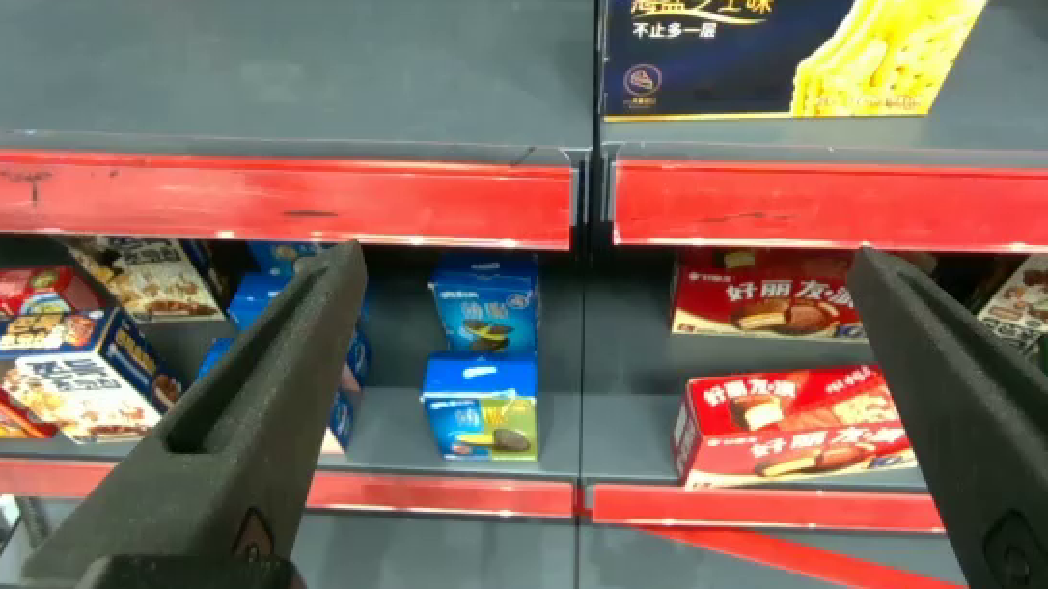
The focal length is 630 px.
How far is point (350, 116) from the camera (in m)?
0.329
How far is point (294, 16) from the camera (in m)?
0.386
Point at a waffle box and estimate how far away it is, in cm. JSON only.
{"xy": [78, 369], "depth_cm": 54.3}
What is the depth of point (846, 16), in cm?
27.7
